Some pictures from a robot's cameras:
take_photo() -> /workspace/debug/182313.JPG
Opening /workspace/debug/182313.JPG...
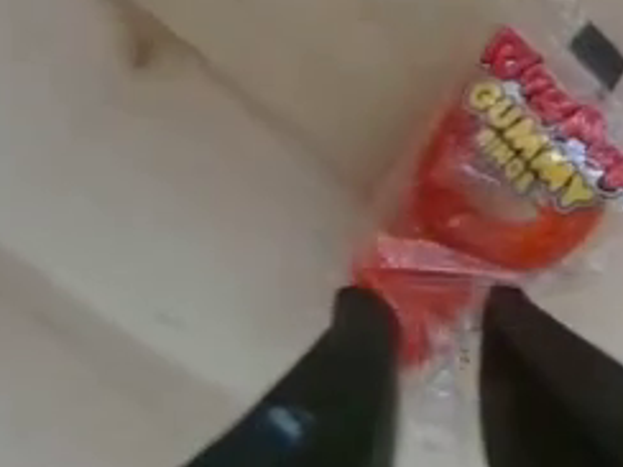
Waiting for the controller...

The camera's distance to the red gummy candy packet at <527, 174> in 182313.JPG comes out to 108mm.
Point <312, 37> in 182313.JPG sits 116mm from the camera.
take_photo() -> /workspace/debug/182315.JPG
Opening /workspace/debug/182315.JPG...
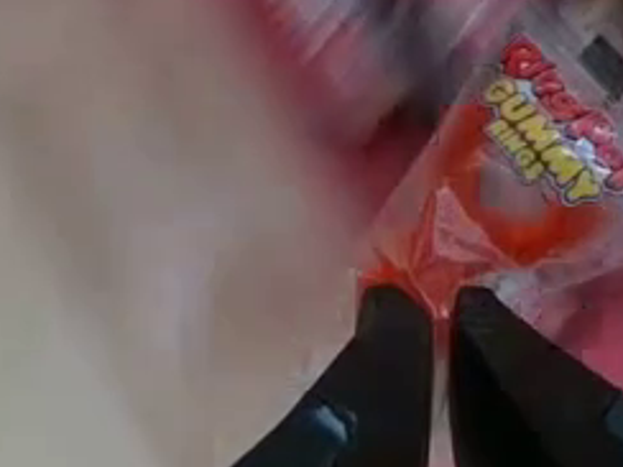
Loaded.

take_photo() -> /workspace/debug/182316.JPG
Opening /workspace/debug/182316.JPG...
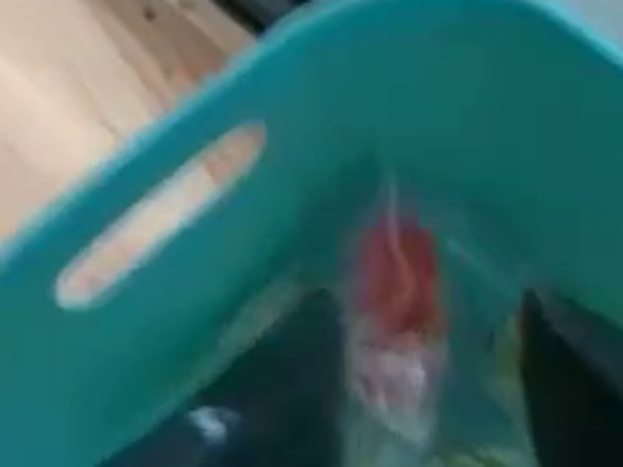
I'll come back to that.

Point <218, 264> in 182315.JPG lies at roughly 260mm from the camera.
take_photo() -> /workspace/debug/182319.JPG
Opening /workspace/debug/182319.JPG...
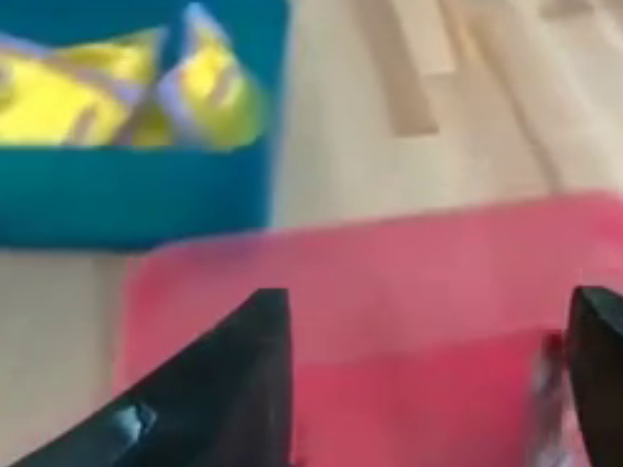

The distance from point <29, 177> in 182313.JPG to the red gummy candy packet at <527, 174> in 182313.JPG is 76mm.
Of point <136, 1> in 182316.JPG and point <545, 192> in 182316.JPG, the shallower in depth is point <545, 192> in 182316.JPG.
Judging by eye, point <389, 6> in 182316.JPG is 148mm from the camera.
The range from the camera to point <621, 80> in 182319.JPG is 458mm.
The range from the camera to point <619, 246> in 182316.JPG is 170mm.
